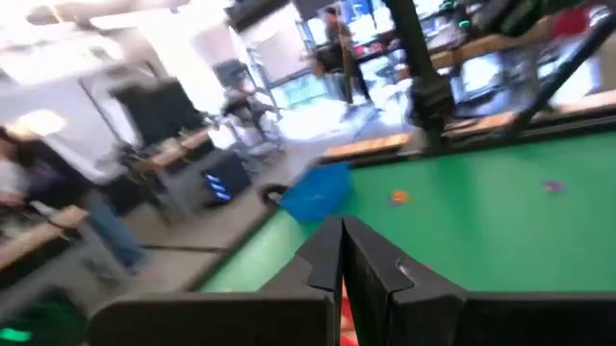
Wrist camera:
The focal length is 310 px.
* **lens-to-pixel (281, 230) distance:** 61 centimeters
* **pixel (247, 263) z-depth:** 56 centimeters
* **pixel (209, 47) distance from viewpoint:** 356 centimeters
* **3D distance between pixel (90, 32) and pixel (247, 263):** 387 centimeters
